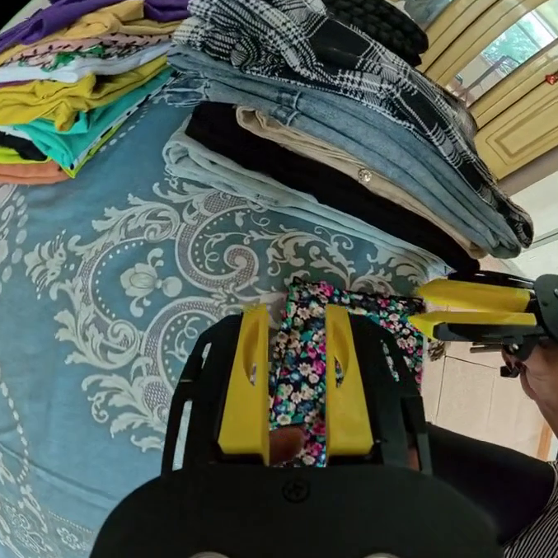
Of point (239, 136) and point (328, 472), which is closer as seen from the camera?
point (328, 472)

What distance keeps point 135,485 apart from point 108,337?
14.8 cm

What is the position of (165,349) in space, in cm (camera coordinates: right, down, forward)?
(-10.3, 5.9, 18.8)

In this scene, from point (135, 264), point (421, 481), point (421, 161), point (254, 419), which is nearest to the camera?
point (421, 481)

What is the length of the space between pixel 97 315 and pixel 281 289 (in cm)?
18.2

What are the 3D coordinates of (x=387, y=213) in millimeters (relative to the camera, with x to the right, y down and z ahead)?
(109, -70, 218)

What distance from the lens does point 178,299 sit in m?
0.204

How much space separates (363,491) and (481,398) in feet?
5.415

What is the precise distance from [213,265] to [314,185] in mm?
121

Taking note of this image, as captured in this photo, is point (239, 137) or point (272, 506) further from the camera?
point (239, 137)

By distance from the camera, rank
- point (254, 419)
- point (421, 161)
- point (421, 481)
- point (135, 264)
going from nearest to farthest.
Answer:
point (421, 481) → point (254, 419) → point (421, 161) → point (135, 264)

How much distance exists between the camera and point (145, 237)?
21.4 centimetres

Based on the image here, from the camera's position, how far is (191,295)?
208 mm

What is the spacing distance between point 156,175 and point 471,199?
321 mm

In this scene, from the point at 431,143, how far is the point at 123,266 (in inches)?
11.05

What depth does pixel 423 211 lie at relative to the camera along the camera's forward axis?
7.93 inches

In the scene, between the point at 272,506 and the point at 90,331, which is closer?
the point at 272,506

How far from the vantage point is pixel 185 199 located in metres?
0.236

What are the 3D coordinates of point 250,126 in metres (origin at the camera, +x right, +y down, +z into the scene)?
(-0.023, -0.119, 0.162)

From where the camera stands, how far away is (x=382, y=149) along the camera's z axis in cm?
14.6

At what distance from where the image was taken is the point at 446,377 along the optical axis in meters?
0.924

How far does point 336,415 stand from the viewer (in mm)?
63

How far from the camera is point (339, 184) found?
8.11 inches
